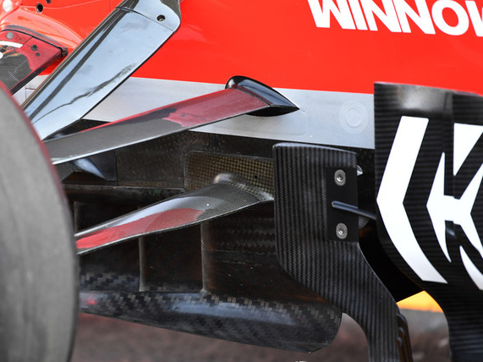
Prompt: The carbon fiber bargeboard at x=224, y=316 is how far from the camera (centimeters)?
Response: 169.3 centimeters.

